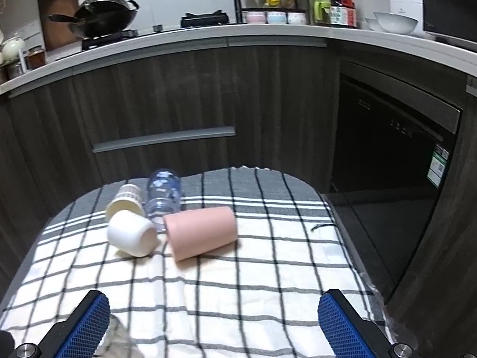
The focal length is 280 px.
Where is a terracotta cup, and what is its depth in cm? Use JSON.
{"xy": [195, 232], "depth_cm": 40.8}
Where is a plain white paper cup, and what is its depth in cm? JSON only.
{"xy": [131, 232], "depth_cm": 42.0}
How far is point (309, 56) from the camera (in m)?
0.840
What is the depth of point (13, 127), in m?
0.972
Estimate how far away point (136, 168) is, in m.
1.128
